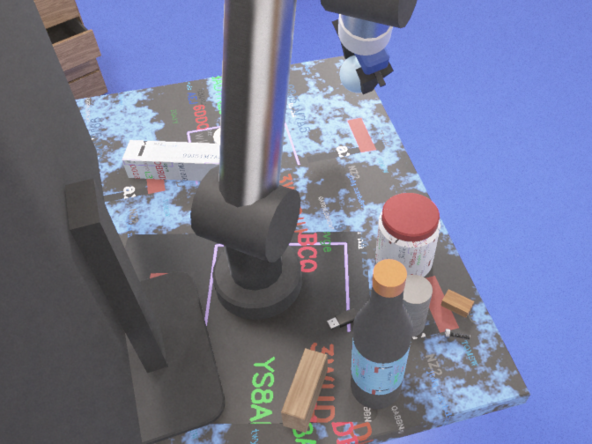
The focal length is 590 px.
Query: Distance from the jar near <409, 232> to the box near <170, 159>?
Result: About 39.2 cm
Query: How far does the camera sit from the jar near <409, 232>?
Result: About 71.6 cm
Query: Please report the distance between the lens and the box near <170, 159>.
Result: About 90.6 cm
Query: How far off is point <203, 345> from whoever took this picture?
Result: About 73.5 cm
